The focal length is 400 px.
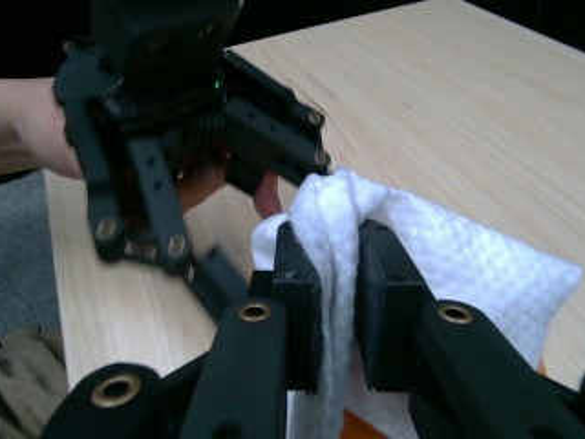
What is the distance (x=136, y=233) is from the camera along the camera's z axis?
0.448 feet

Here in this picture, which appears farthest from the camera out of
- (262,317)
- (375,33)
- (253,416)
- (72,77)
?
(375,33)

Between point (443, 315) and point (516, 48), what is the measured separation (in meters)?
0.541

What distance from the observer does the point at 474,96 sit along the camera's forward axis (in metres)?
0.416

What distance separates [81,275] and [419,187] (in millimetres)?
261

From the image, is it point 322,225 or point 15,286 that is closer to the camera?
point 322,225

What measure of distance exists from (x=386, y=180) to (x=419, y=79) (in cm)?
17.8

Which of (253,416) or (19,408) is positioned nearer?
(253,416)

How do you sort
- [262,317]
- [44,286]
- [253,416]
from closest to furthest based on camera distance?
[253,416], [262,317], [44,286]

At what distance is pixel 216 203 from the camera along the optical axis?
0.318 meters

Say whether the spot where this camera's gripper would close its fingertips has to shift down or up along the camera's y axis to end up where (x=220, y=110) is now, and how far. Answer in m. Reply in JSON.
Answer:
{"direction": "up", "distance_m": 0.051}

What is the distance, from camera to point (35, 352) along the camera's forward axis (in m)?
0.349

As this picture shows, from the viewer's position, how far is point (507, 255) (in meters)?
0.095

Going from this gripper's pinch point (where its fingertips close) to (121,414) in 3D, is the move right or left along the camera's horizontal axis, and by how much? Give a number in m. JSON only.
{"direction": "left", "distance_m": 0.030}

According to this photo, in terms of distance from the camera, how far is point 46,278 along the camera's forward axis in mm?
1094

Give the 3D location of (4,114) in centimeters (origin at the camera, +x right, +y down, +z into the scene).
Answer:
(-16.0, -5.8, 21.8)

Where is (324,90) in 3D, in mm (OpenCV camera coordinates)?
(35, -140, 431)

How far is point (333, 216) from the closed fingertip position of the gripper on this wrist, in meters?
0.030

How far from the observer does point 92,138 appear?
13.7 centimetres

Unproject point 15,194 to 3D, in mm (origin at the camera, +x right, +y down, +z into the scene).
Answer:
(-938, -84, 1336)

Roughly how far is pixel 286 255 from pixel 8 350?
0.407 m

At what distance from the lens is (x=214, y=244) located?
11.40 inches

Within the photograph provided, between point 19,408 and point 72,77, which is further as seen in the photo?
point 19,408

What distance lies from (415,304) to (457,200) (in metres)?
0.265

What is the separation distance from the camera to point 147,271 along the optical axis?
274 mm

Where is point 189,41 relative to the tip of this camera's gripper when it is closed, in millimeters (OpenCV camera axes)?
(-48, -74, 36)

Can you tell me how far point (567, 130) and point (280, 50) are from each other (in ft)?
1.083
